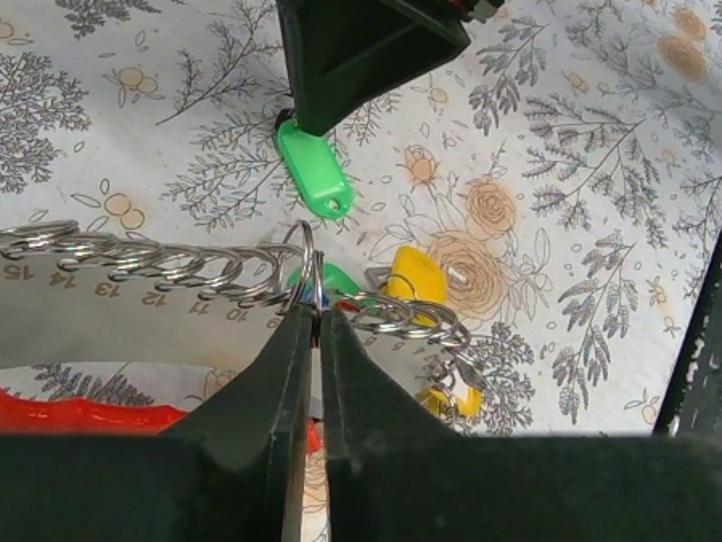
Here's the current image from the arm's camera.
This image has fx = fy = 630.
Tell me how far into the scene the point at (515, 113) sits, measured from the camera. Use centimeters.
33.1 cm.
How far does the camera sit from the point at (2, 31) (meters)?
0.237 m from the camera.
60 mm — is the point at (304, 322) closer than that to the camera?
no
